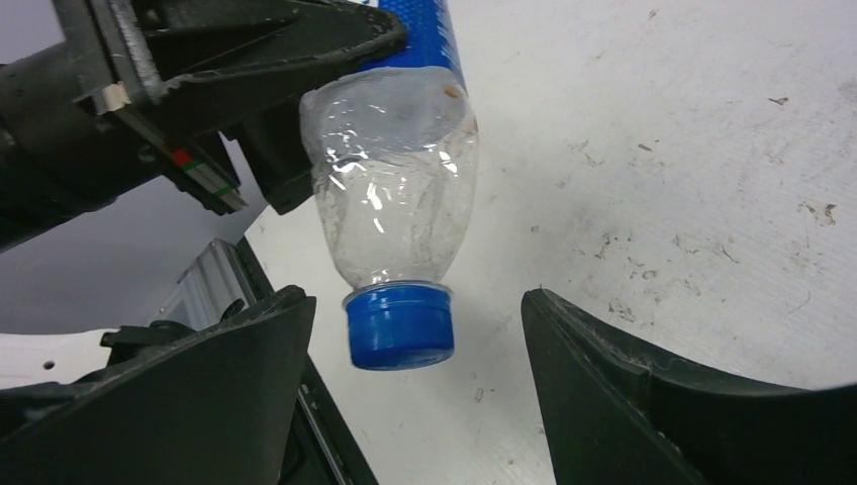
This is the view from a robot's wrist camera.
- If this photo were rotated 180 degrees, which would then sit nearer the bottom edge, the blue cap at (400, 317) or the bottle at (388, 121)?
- The bottle
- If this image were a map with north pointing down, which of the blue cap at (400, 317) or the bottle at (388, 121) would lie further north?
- The blue cap
